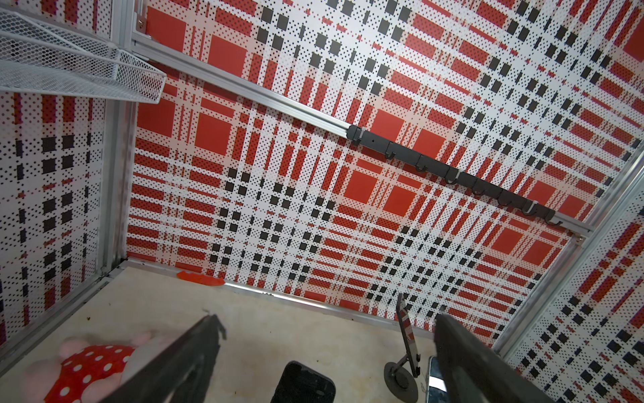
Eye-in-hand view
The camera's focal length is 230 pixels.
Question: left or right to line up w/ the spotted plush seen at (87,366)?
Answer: left

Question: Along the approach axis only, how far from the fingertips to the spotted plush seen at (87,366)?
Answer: 0.119 metres

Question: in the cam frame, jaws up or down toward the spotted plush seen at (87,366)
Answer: down

